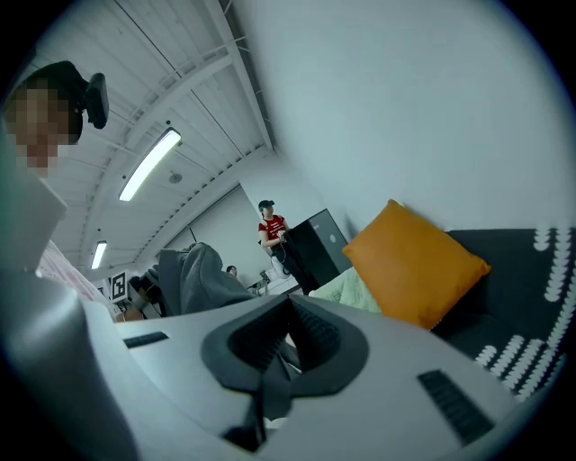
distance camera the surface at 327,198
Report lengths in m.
1.65 metres.
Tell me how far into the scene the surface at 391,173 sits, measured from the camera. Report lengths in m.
0.57 metres.
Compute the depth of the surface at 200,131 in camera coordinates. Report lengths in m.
1.32 metres.
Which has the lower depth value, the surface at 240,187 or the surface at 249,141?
The surface at 249,141.
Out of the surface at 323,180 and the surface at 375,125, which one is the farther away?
The surface at 323,180.
